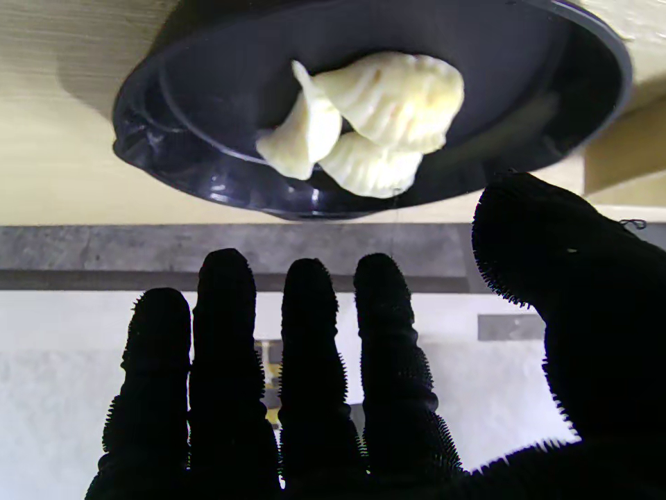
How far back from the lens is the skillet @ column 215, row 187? 9 inches
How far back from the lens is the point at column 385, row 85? 6 inches
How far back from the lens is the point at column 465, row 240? 20 inches
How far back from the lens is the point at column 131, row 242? 17 inches
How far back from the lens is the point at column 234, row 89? 7 inches
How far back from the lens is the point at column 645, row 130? 9 inches
